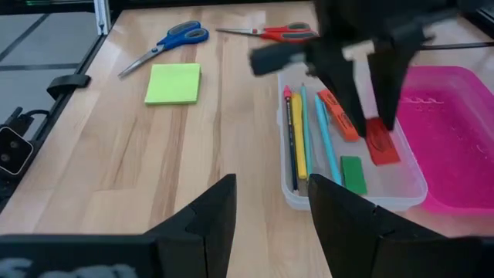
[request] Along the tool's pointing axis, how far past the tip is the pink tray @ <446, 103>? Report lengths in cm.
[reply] around 24.9 cm
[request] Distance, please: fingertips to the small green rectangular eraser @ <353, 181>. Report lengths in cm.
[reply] around 19.0 cm
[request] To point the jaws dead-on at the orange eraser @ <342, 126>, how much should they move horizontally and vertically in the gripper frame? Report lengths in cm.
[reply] right 10.8 cm, down 3.9 cm
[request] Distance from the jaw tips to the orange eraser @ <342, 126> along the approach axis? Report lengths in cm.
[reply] around 20.3 cm
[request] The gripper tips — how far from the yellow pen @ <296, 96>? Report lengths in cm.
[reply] around 25.7 cm
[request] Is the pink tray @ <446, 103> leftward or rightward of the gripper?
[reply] right
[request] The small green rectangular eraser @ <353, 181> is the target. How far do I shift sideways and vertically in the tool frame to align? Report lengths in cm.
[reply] right 10.3 cm, down 8.0 cm
